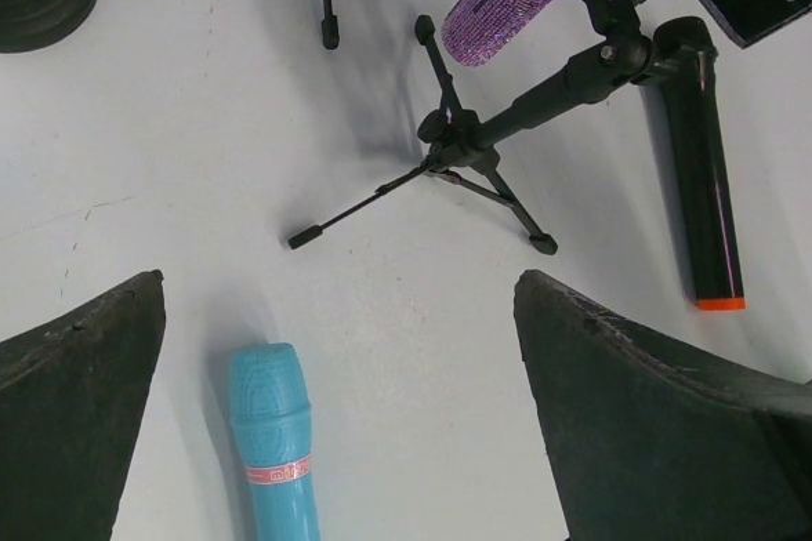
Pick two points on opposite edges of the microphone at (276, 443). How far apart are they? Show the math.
Real size ~ 4.0 cm
Edge pixels: (236, 446), (311, 441)
Size in the image = sqrt((311 - 236)**2 + (446 - 441)**2) = 75 px
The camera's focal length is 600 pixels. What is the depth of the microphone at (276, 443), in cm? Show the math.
Depth = focal length * real size / size in the image = 600 * 4.0 / 75 = 32.0 cm
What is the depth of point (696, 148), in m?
0.479
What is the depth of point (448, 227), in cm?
42.1
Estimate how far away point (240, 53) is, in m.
0.394
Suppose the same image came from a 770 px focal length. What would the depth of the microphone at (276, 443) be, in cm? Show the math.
Depth = focal length * real size / size in the image = 770 * 4.0 / 75 = 41.1 cm
